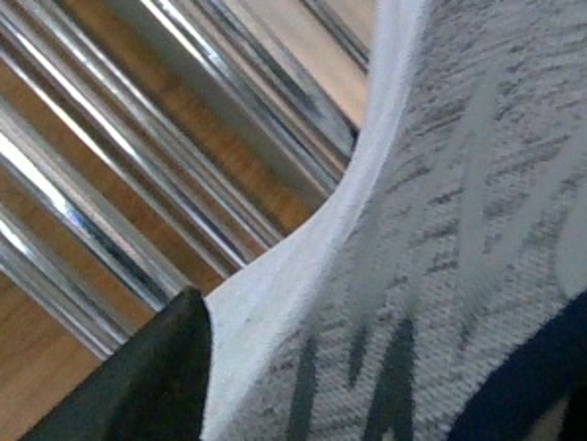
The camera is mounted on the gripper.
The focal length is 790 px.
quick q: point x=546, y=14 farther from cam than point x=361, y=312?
Yes.
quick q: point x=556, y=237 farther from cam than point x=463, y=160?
No.
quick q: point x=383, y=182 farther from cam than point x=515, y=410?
Yes.
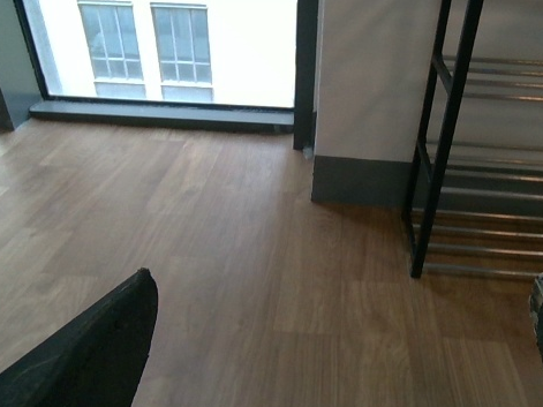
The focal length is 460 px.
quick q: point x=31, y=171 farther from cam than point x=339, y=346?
Yes.
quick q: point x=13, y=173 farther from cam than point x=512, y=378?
Yes.
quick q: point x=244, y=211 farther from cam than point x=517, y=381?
Yes.
